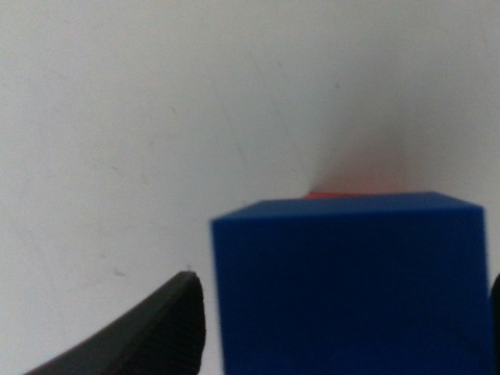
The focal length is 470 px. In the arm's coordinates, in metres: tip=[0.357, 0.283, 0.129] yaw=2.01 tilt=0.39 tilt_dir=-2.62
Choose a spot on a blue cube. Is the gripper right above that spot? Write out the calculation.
Blue cube: pixel (353, 281)
Where the gripper would land: (337, 316)
Offset right in the image ≈ 0.004 m
Offset up in the image ≈ 0.009 m
Image right, in the arm's axes = (cos(yaw), sin(yaw)) = (cos(2.01), sin(2.01)) = (-0.425, 0.905)
Image up, in the arm's axes = (-sin(yaw), cos(yaw)) = (-0.905, -0.425)
Move = offset right * image right + offset up * image up = 0.004 * (-0.425, 0.905) + 0.009 * (-0.905, -0.425) = (-0.010, 0.000) m
Target = tip + move = (0.357, 0.283) + (-0.010, 0.000) = (0.347, 0.283) m
Length of the move = sqrt((-0.010)^2 + 0.000^2) = 0.010 m
Lined up (within 0.02 m)? 0.010 < 0.02, so yes
